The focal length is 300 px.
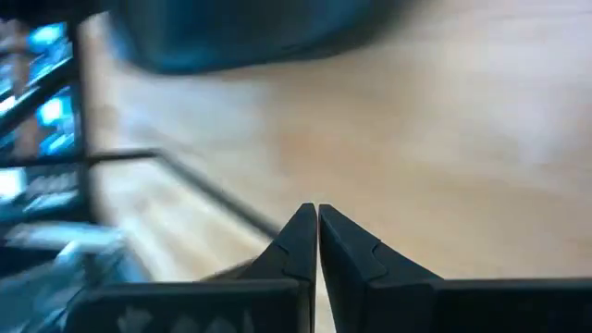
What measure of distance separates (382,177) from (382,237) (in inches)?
1.09

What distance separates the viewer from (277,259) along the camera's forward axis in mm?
67

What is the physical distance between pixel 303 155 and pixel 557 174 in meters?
0.105

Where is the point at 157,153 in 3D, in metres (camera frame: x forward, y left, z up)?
(0.288, 0.132, 0.013)

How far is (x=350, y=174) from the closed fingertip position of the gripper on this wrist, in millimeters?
42

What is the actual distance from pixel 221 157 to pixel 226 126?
0.077 feet

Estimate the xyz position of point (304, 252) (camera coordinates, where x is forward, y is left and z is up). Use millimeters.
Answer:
(70, -2, -20)

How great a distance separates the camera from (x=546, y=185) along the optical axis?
0.313 ft

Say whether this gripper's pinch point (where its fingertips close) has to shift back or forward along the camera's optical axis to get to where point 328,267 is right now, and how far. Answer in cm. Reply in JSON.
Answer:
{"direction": "back", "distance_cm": 2.1}

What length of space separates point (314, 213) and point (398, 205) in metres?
0.051

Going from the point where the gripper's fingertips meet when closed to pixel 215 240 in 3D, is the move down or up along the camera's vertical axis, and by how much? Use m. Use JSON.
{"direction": "down", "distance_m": 0.040}

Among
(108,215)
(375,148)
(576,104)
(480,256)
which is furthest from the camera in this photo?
(108,215)

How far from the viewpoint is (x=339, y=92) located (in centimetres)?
14.3

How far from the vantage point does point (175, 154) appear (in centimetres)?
26.4

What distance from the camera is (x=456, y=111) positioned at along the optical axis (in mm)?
110

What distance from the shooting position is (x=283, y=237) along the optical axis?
0.259 feet

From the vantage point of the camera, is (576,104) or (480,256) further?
(480,256)

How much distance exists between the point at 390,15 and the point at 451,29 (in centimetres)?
2.5

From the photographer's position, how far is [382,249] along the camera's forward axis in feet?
0.236

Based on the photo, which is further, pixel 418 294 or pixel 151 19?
pixel 151 19

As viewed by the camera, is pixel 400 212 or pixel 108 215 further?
pixel 108 215

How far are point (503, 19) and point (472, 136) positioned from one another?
0.039 meters

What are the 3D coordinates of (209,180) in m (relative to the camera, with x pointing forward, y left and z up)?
(0.231, 0.066, -0.011)

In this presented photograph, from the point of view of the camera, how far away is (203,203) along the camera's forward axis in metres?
0.241

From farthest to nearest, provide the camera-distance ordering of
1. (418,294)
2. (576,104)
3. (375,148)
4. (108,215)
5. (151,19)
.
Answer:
1. (108,215)
2. (151,19)
3. (375,148)
4. (576,104)
5. (418,294)

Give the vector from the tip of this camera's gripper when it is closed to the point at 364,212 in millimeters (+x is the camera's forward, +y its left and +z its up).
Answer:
(33, -22, -3)

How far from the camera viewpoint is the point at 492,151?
0.104 metres
